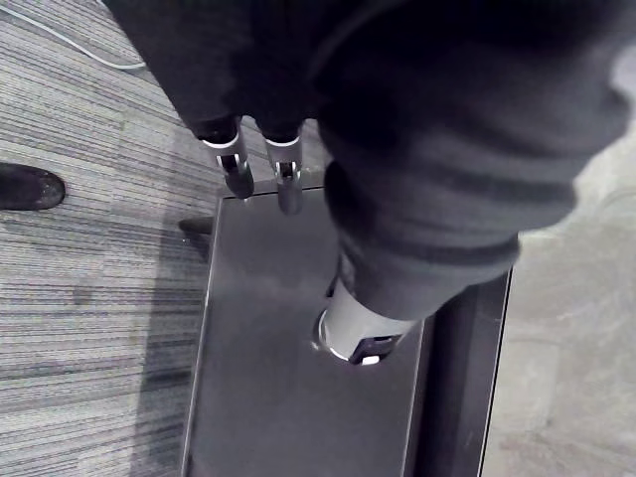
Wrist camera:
Q: How much depth separates the spot at pixel x=232, y=255 from the spot at pixel x=110, y=342? Give it in m. Round it. Format: JSON
A: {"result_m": 0.17}
Q: Compute the depth of the spot at pixel x=497, y=402 in camera coordinates. Give it in m. Round it. Format: JSON
A: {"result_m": 0.15}
Q: Camera distance of the spot at pixel x=590, y=219? Give it in m. Round it. Format: JSON
A: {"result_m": 0.13}
